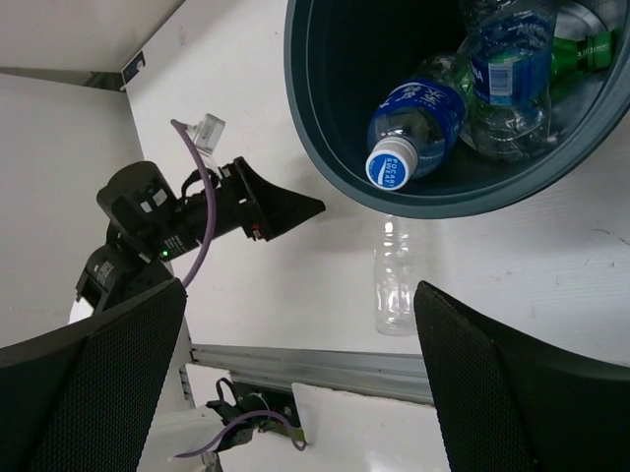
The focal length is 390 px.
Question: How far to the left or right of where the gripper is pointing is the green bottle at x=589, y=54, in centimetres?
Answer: 26.1 right

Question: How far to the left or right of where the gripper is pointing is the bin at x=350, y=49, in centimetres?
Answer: 3.5 right

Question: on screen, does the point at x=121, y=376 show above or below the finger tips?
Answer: below

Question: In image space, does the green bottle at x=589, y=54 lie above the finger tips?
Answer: yes

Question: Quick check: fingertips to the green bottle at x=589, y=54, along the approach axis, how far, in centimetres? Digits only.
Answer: 28.2

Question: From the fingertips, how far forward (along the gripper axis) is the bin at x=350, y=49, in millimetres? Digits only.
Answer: 257

